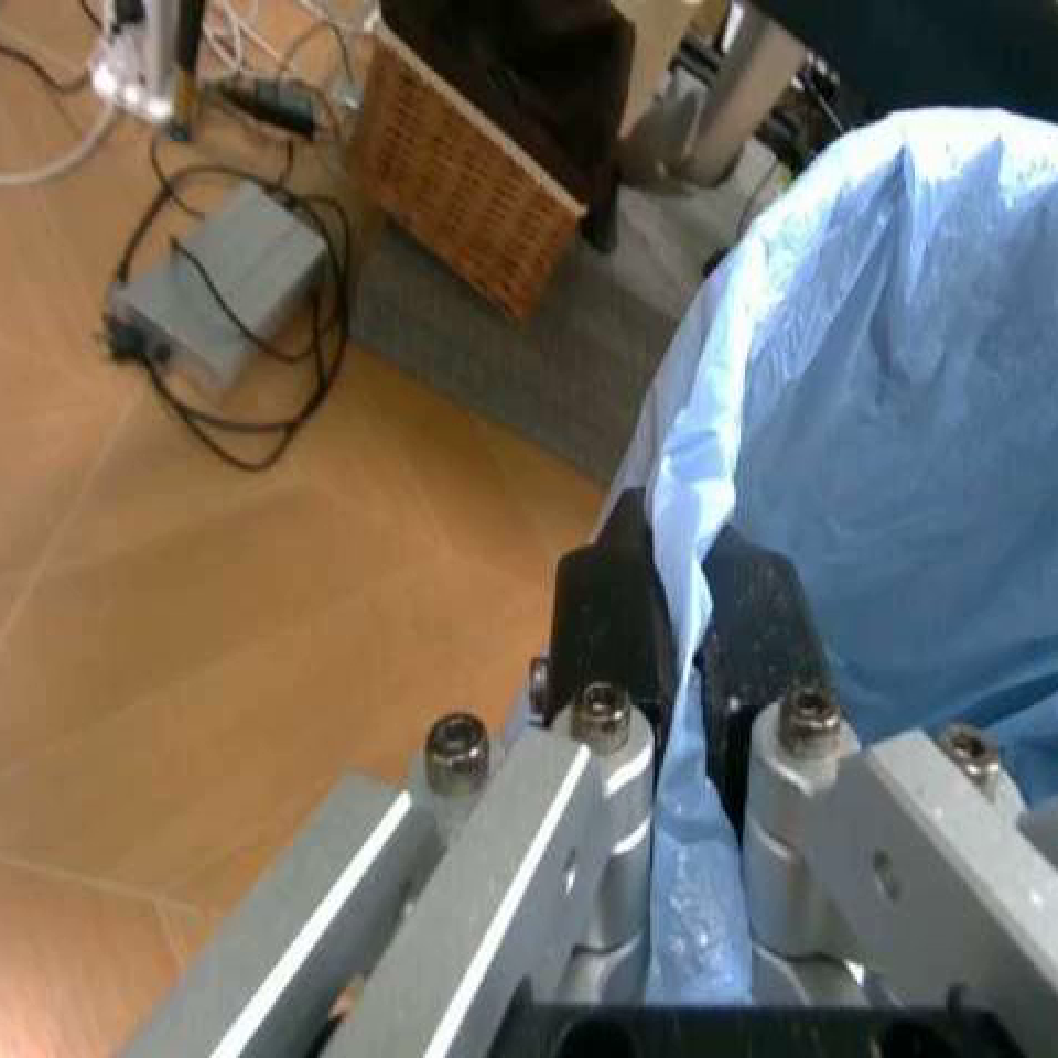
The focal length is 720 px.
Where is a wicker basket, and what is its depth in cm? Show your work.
Position in the image: (437, 164)
Edge pixels: (401, 226), (493, 124)
Apparent size = sqrt((493 - 401)**2 + (226 - 124)**2) = 137 px
Real size ~ 18.8 cm
Depth = focal length * real size / apparent size = 720 * 18.8 / 137 = 98.8 cm
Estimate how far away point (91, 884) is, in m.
0.65
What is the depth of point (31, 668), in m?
0.69
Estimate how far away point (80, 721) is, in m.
0.70
